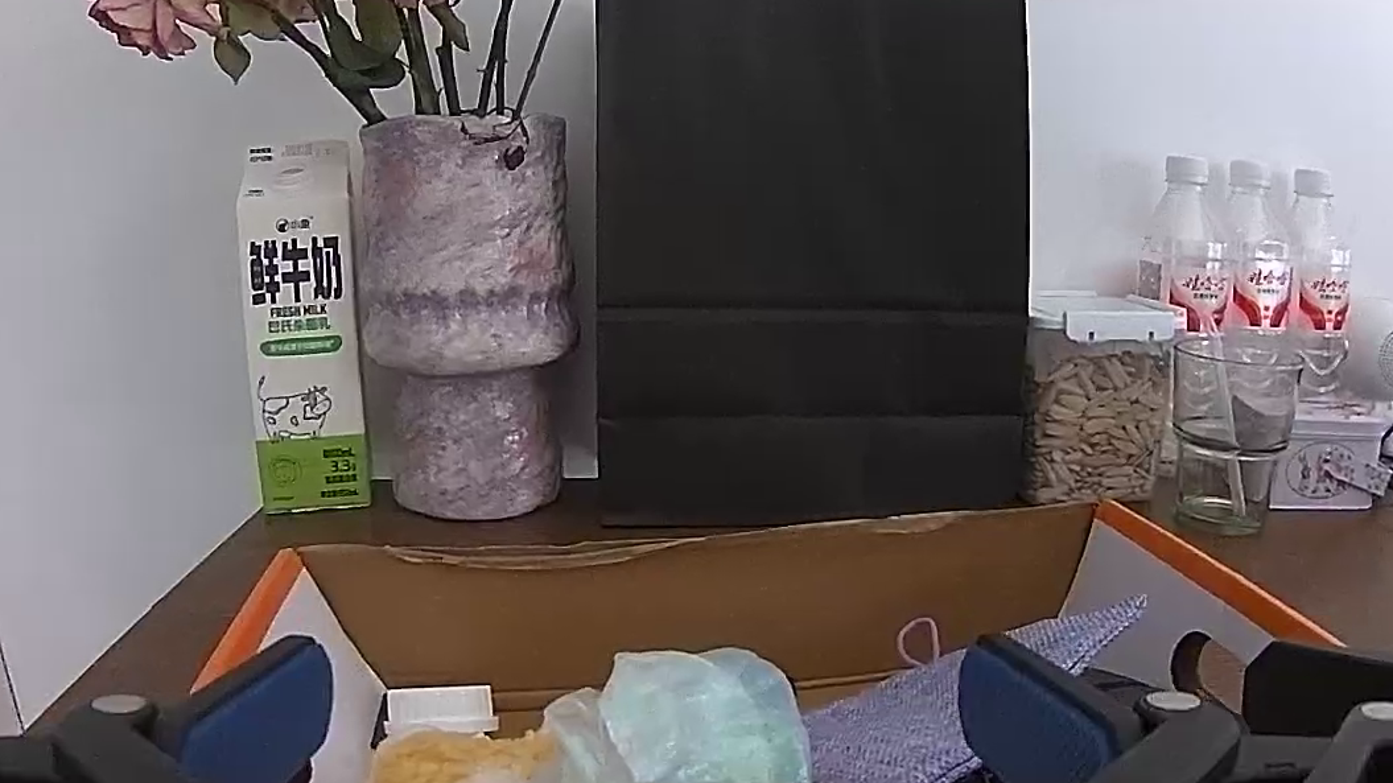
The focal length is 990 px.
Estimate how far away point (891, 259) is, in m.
0.55
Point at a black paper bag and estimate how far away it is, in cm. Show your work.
Pixel: (812, 151)
Edges: (598, 207), (1027, 207)
Apparent size = 1027 - 598 = 429 px
Physical size ≈ 24.7 cm
Depth = focal length * physical size / apparent size = 990 * 24.7 / 429 = 57.0 cm
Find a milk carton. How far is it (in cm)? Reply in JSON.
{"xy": [292, 205], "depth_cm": 56.6}
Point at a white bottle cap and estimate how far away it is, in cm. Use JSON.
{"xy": [431, 705], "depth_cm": 31.9}
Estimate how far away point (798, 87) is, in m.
0.54
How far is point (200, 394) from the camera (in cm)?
69.4
